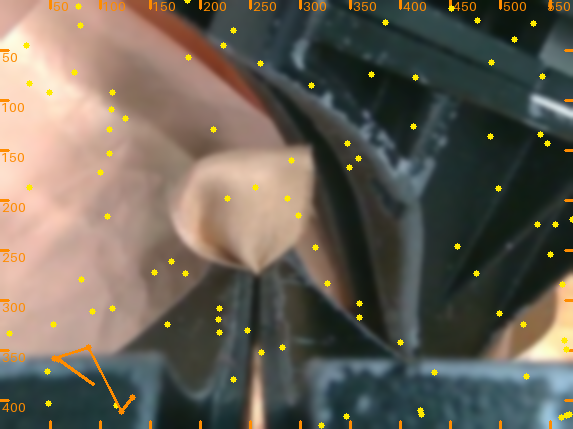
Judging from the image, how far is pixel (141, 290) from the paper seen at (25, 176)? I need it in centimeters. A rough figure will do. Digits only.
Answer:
4
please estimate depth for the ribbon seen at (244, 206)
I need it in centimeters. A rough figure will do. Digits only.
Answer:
11
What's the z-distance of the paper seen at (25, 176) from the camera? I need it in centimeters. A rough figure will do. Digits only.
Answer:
14
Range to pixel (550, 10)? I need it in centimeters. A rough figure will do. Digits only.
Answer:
10
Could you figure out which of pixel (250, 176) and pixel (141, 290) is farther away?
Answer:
pixel (141, 290)
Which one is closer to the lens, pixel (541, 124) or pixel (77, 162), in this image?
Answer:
pixel (541, 124)
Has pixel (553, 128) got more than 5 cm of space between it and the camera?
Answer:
yes
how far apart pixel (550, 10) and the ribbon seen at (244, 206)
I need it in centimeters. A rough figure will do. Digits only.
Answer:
6
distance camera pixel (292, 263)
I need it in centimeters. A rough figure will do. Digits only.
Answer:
12
